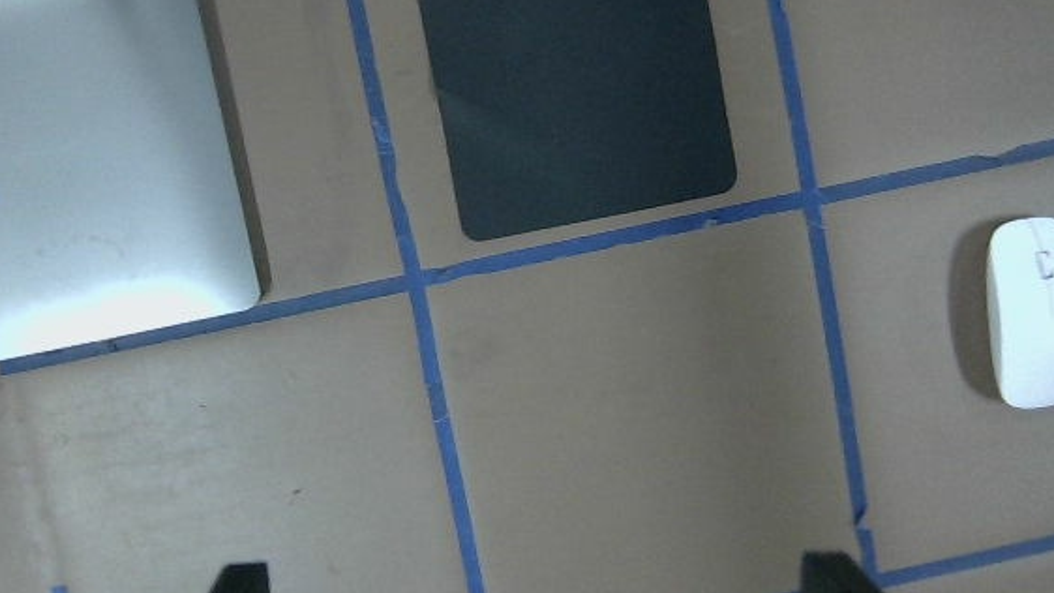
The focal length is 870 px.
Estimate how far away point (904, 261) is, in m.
0.521
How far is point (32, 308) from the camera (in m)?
0.508
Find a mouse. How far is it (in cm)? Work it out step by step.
Pixel: (1026, 244)
Edge pixels: (1023, 218), (1023, 408)
Size in pixels = 408 - 218 = 190 px
True size ≈ 11.3 cm
Depth = focal length · true size / size in pixels = 870 · 11.3 / 190 = 51.7 cm
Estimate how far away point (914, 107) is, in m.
0.514
